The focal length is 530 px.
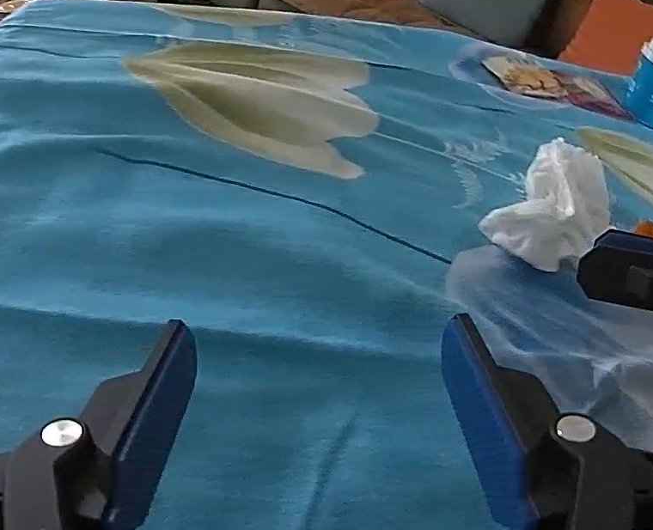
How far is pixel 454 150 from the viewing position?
29.1 cm

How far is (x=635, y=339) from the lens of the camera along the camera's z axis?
22.0 cm

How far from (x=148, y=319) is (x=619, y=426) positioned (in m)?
0.180

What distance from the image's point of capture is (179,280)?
7.46 inches

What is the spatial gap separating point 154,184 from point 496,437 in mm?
180

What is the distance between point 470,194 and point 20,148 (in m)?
0.223

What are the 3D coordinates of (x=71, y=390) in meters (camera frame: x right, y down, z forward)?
(-0.077, 0.040, 0.146)

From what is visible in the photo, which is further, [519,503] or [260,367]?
[260,367]

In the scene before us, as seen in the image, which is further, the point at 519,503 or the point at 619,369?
the point at 619,369

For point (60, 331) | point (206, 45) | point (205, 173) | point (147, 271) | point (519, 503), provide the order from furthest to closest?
1. point (206, 45)
2. point (205, 173)
3. point (147, 271)
4. point (60, 331)
5. point (519, 503)

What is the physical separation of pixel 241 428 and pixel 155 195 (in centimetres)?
10.8

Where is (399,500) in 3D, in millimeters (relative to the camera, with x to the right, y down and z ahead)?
(22, 71, 147)

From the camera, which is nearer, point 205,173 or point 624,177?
point 205,173

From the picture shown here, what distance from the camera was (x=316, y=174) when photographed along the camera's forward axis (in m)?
0.248

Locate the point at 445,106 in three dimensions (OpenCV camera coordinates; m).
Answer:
(0.078, -0.102, 0.330)

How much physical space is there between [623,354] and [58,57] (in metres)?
0.342

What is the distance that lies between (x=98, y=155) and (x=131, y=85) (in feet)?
0.195

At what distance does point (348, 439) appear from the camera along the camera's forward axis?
0.159 meters

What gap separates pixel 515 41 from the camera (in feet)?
4.530

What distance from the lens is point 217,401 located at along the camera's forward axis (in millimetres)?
159

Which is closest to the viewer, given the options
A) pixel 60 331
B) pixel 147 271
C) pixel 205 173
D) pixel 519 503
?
pixel 519 503

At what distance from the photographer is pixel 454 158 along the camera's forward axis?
28.7cm

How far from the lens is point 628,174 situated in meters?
0.327
